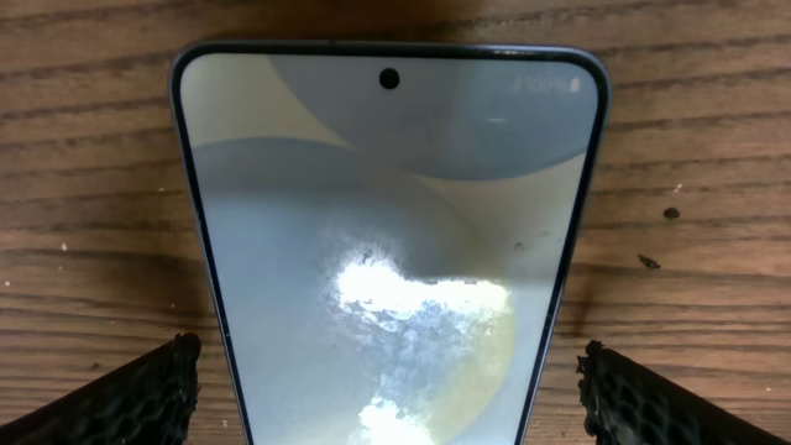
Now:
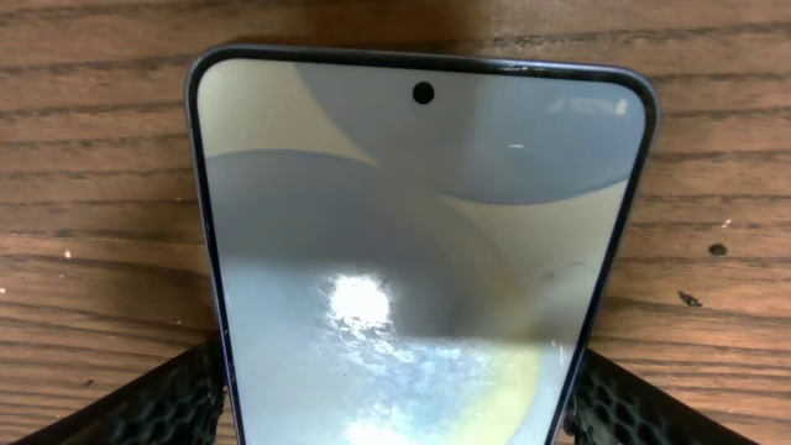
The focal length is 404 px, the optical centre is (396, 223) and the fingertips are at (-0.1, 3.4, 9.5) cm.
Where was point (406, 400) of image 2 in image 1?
[393, 367]
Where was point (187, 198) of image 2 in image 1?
[168, 189]
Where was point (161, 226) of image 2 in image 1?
[147, 217]
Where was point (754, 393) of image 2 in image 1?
[717, 348]
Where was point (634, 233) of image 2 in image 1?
[592, 201]
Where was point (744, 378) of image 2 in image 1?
[706, 334]
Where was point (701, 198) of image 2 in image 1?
[651, 165]
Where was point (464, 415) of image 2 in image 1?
[448, 380]
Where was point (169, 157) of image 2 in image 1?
[149, 151]
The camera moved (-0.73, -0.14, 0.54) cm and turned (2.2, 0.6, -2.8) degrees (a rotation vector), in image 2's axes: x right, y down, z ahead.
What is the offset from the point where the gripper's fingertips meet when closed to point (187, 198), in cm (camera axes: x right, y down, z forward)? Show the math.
Match in image 1: (168, 189)
Lens distortion: small
Corrected for the turn = (168, 189) rotated by (-2.2, -0.6, 2.8) degrees = (165, 193)
Shift in x = 165 - 187 = -22 px
Pixels from centre = 165 - 396 = -231 px
Depth = (focal length · move right - pixels from centre · move ahead) / shift = (404 · (-0.73) - (-231) · 0.54) / (-22) = (-294.92 - (-124.74)) / (-22) = -170.18 / (-22) = 7.7 cm
Right of the camera = (x - centre x) · depth / focal length = (187 - 396) · 7.7 / 404 = -4.0 cm
Down from the camera = (y - centre y) · depth / focal length = (198 - 223) · 7.7 / 404 = -0.5 cm
Offset = (right, down, depth) - fingertips = (-4.0, -0.5, 7.7) - (-0.1, 3.4, 9.5) = (-3.9, -3.9, -1.8) cm
Is that point where the fingertips would close? no
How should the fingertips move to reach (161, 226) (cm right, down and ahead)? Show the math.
Match in image 1: (147, 217)
Lens distortion: small
Corrected for the turn = (147, 217) rotated by (-2.2, -0.6, 2.8) degrees = (141, 220)
Shift in x = 141 - 161 = -20 px
Pixels from centre = 141 - 396 = -255 px
Depth = (focal length · move right - pixels from centre · move ahead) / shift = (404 · (-0.73) - (-255) · 0.54) / (-20) = (-294.92 - (-137.7)) / (-20) = -157.22 / (-20) = 7.9 cm
Right of the camera = (x - centre x) · depth / focal length = (161 - 396) · 7.9 / 404 = -4.6 cm
Down from the camera = (y - centre y) · depth / focal length = (226 - 223) · 7.9 / 404 = 0.1 cm
Offset = (right, down, depth) - fingertips = (-4.6, 0.1, 7.9) - (-0.1, 3.4, 9.5) = (-4.5, -3.3, -1.6) cm
Is that point where the fingertips would close? no
